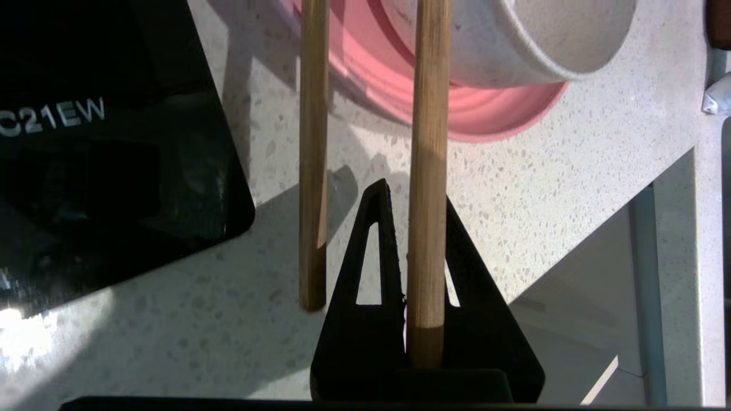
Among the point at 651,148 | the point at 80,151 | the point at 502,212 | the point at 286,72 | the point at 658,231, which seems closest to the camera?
the point at 80,151

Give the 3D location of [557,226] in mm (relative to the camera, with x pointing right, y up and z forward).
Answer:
(123, -10, 236)

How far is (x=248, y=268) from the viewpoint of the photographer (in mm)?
124

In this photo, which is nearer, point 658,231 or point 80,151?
point 80,151

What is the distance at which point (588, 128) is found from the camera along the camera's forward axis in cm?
25.2

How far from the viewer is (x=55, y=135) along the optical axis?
3.49 inches

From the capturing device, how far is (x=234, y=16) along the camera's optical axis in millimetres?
116

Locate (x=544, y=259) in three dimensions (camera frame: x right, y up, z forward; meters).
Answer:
(0.111, -0.030, 0.229)

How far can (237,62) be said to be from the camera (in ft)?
0.385

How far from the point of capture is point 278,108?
126 millimetres

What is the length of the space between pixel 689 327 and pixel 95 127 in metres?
0.615

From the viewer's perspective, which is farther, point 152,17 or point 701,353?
point 701,353

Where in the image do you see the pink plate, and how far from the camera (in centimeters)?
[485, 117], 16.5 centimeters

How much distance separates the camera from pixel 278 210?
0.129m

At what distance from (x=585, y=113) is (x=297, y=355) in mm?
239

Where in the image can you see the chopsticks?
(427, 171)

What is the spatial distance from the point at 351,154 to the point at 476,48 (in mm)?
57

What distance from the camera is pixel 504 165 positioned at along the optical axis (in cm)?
20.0

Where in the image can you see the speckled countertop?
(542,188)
